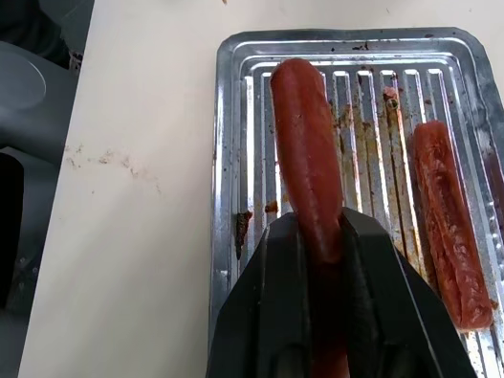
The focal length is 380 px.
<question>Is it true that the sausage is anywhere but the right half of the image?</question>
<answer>no</answer>
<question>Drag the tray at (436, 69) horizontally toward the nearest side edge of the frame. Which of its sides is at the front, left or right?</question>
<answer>right</answer>
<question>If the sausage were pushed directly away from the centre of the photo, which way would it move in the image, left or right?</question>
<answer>right</answer>
